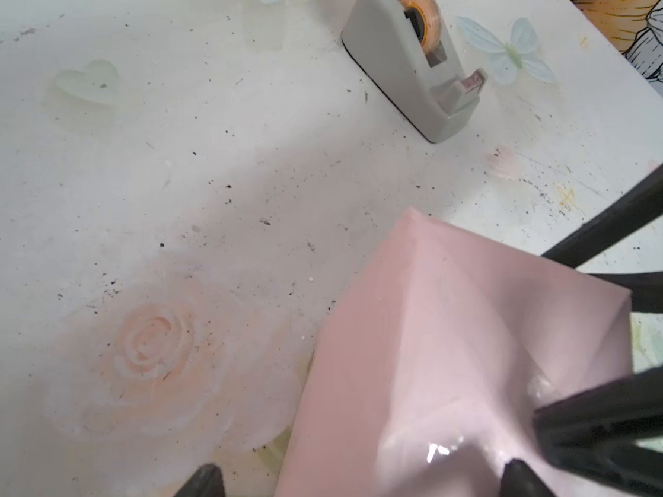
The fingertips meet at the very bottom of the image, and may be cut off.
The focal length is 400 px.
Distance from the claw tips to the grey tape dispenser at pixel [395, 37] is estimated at eleven inches.
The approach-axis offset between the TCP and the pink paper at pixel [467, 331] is one inch.
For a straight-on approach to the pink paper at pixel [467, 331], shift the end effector one inch to the right and one inch up.
